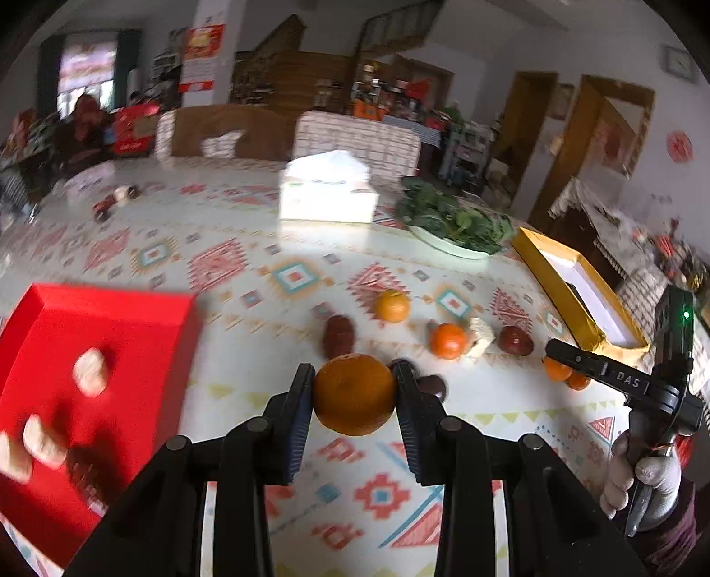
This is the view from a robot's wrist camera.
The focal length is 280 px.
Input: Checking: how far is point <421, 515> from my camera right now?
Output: 134 mm.
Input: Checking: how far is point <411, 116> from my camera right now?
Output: 2491 mm.
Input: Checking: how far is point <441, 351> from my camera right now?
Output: 235 mm.
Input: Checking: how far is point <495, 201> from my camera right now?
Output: 2999 mm.
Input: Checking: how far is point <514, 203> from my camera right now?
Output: 2789 mm.
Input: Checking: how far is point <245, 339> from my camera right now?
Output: 220 mm.
